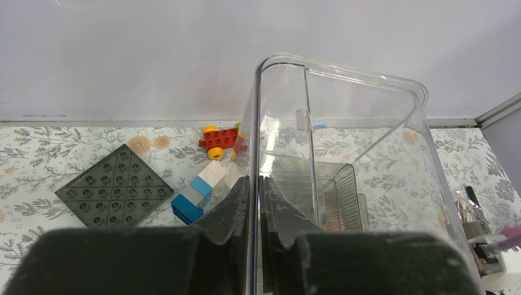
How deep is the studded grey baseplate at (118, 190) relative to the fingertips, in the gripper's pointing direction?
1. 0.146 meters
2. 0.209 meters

1.

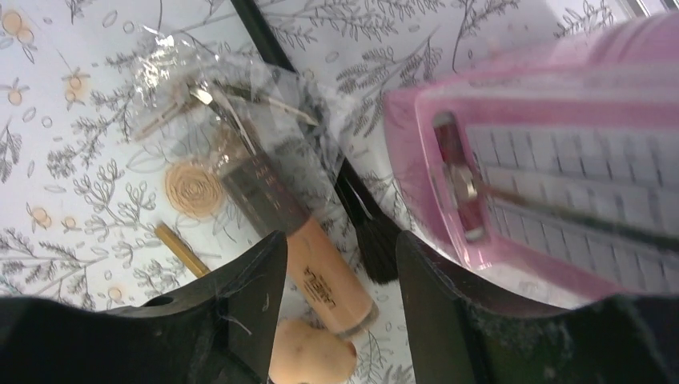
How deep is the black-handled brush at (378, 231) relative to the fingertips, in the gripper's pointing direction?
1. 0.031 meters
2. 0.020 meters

1.

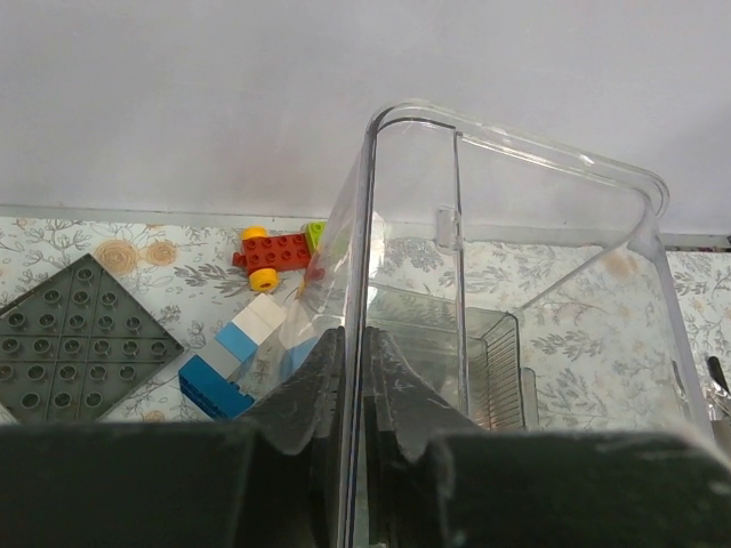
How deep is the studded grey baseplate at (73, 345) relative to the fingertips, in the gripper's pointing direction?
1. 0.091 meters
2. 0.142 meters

2.

